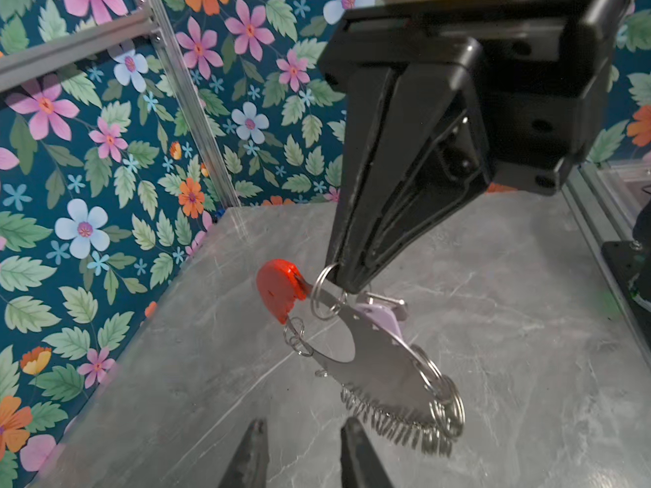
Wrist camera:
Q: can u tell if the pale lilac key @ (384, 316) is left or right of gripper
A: Right, as far as I can tell.
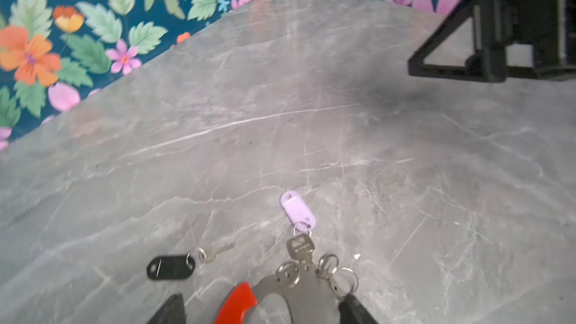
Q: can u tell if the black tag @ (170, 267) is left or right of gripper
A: Left, as far as I can tell.
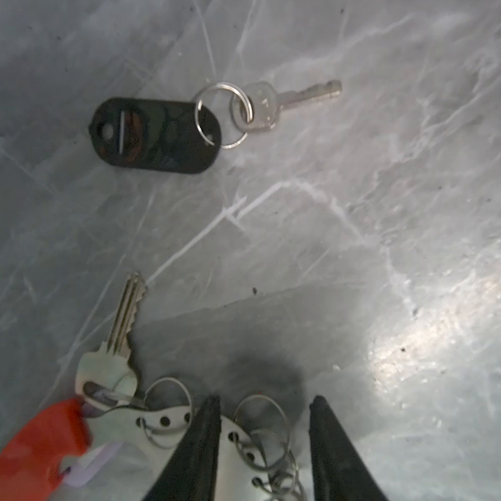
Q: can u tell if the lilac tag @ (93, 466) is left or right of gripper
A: Left, as far as I can tell.
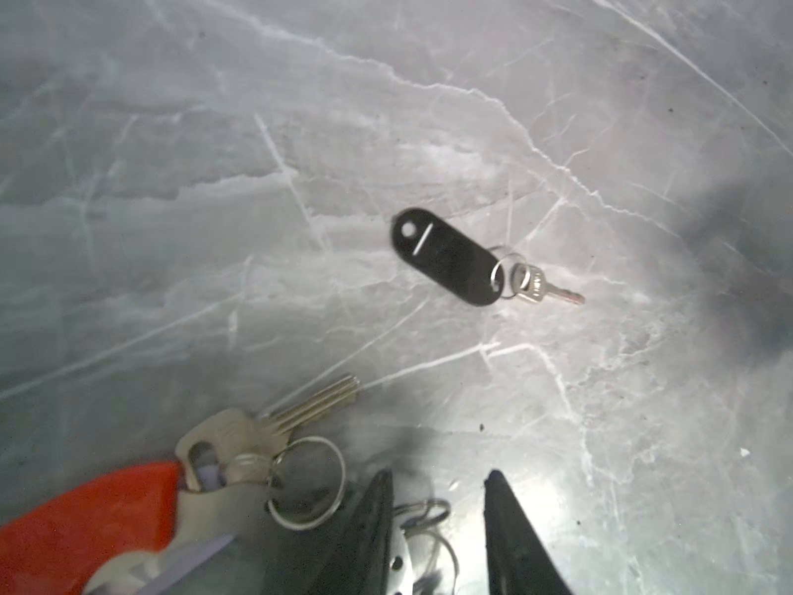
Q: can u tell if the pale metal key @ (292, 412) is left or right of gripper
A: Left, as far as I can tell.
